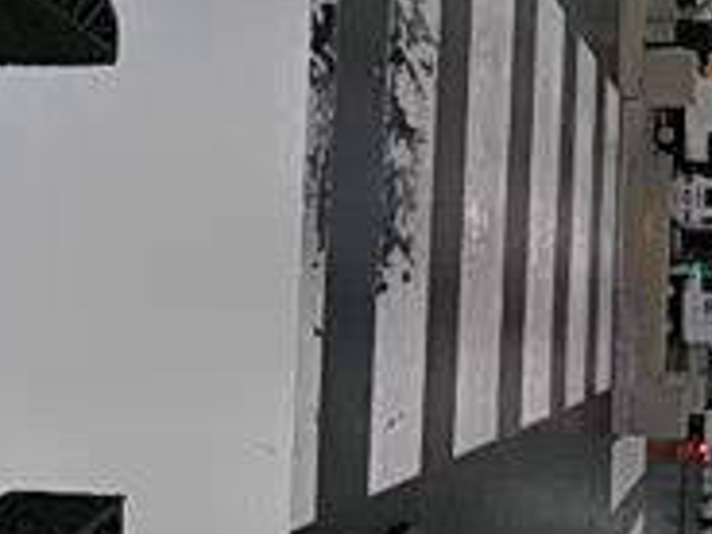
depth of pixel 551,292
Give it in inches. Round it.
Looks like 178 inches.
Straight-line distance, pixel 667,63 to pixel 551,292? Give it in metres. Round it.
They're about 2.86 metres apart.
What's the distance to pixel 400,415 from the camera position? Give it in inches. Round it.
The camera is 109 inches from pixel 400,415.
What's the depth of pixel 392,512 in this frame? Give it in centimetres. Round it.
274 centimetres or so.
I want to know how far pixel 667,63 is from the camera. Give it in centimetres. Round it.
Approximately 637 centimetres.
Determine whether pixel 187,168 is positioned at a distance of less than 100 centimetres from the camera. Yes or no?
Yes
